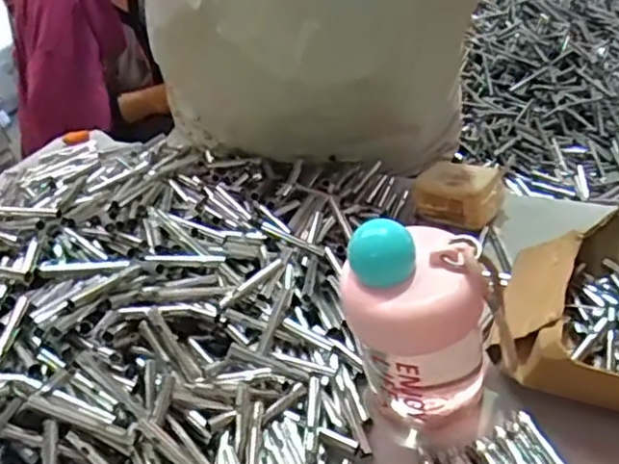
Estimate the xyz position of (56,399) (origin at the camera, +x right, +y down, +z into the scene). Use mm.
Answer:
(-168, 112, 421)

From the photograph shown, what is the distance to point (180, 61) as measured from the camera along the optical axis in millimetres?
667

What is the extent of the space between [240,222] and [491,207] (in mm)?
246

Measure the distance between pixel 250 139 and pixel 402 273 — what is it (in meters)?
0.372

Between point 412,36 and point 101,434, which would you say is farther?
point 412,36

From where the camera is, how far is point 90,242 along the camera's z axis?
549mm

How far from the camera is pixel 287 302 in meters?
0.508

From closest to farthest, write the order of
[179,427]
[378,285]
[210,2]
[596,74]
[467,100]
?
1. [378,285]
2. [179,427]
3. [210,2]
4. [467,100]
5. [596,74]

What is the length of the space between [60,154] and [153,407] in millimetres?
572

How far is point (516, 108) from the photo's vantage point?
102.5 centimetres

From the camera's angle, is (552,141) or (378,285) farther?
(552,141)

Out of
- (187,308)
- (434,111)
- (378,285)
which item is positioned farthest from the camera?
(434,111)

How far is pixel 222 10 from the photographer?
0.583m

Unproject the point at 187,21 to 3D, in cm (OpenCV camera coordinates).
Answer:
(-11.9, -20.6, 61.3)

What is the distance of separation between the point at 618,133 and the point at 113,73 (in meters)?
1.050

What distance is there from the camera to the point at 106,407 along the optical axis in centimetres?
43.3

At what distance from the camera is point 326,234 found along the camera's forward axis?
62.8cm

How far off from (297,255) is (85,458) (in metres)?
0.260

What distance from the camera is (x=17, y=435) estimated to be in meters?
0.409

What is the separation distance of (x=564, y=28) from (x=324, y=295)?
0.928 metres

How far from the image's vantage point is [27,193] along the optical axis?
2.024 feet

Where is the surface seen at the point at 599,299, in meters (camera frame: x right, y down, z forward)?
(0.236, 0.055, 0.492)
